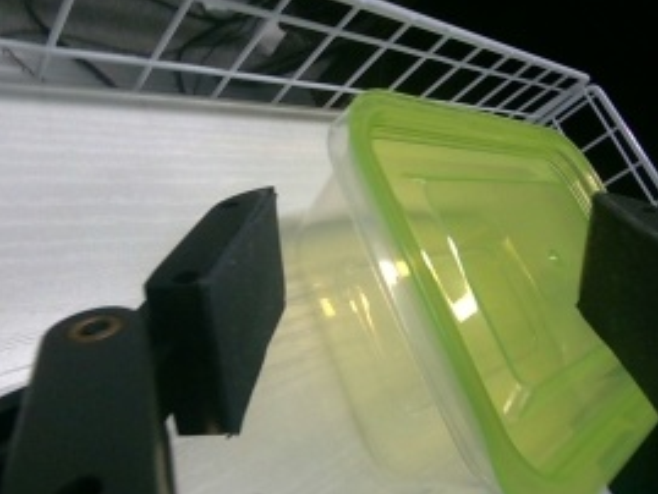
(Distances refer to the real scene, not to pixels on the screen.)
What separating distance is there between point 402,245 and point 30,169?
0.291 feet

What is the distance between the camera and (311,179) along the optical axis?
7.38 inches

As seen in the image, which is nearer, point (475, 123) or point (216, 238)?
point (216, 238)

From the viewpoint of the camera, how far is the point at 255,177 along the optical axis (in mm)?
171

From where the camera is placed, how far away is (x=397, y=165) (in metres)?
0.142

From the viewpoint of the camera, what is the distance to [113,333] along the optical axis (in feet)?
0.238

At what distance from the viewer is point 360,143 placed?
0.125 m

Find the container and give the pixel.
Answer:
(468,304)

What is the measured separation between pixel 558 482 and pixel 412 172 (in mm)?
85

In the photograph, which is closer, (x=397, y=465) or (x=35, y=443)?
(x=35, y=443)

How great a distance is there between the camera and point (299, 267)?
162 millimetres

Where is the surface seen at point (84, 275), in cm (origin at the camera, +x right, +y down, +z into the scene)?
(-5.5, 0.6, 12.8)

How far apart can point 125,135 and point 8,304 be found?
0.181 feet

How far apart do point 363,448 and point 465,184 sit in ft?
0.276

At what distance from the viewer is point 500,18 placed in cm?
125.8

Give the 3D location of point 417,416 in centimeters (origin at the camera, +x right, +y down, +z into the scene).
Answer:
(2.6, 4.9, 15.2)

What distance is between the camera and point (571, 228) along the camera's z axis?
19.6 centimetres

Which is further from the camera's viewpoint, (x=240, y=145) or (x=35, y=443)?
(x=240, y=145)
